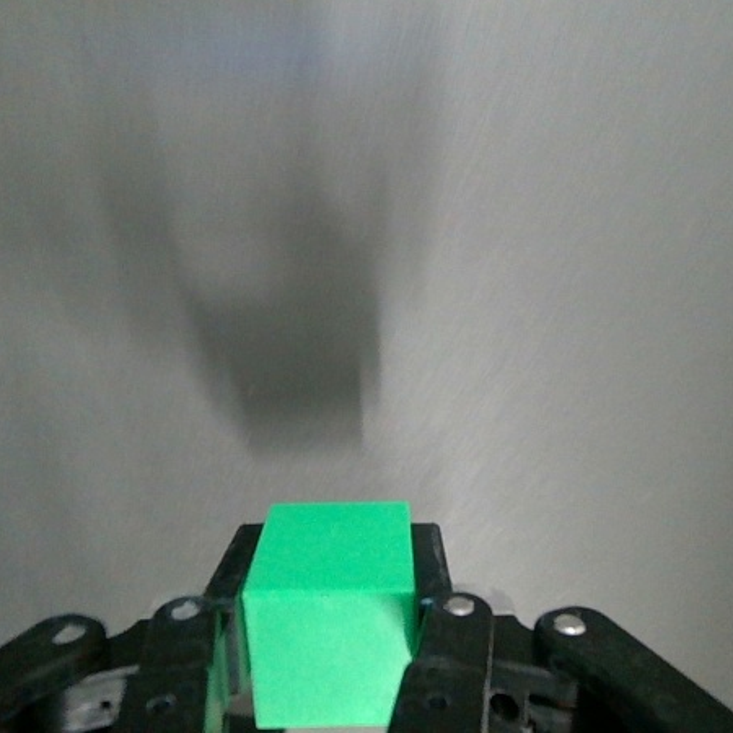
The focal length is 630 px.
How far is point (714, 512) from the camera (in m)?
0.222
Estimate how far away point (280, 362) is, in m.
0.191
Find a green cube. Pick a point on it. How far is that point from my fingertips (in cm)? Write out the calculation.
Where the fingertips would meet: at (340, 587), depth ≈ 16.4 cm
Green cube: at (329, 610), depth ≈ 12.2 cm
Ahead = object depth - fingertip depth = 12.2 - 16.4 = -4.2 cm
Right of the fingertips ≈ 0.1 cm
Down from the fingertips ≈ -1.2 cm
Total distance = √(ahead² + right² + down²) = √((-4.2)² + 0.1² + (-1.2)²) = 4.4 cm
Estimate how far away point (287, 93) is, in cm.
16.3
